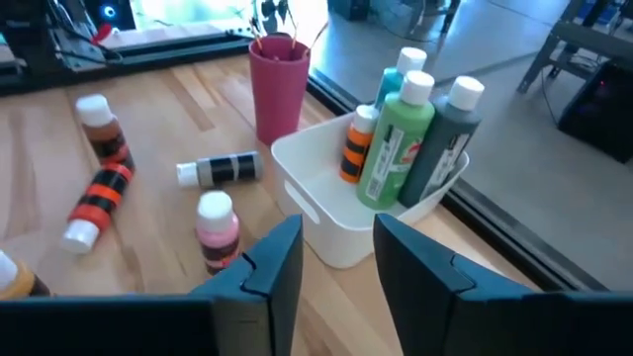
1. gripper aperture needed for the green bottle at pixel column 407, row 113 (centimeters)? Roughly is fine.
Looks like 5 cm.
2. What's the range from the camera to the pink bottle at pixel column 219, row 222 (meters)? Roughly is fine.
The pink bottle at pixel column 219, row 222 sits about 0.25 m away.
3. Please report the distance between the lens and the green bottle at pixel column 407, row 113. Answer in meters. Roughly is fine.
Depth: 0.30 m.
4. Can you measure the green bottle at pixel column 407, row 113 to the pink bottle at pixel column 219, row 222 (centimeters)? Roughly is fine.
My estimate is 20 cm.
